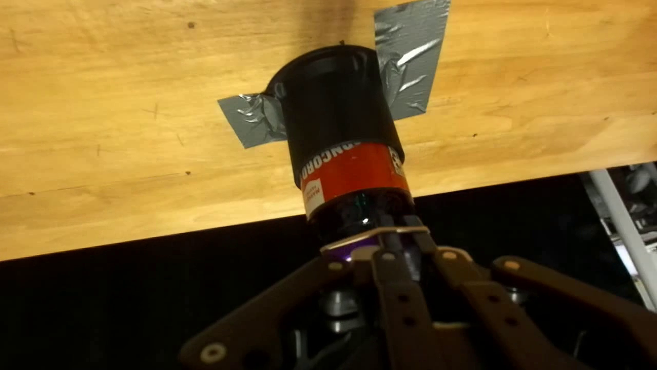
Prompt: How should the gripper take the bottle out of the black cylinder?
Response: Grip it firmly and pull it straight out along the cylinder, without twisting the taped cylinder loose.

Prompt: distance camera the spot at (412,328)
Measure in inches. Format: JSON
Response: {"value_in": 3.4}

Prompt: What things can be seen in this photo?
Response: A dark bottle with a red label in a black cylindrical holder, strips of grey tape, a wooden surface and a dark robot gripper.

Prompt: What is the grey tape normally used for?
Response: Sticking things in place

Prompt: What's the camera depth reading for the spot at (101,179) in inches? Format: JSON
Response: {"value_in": 13.3}

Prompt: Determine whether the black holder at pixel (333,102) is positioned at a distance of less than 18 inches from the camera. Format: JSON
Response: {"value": true}

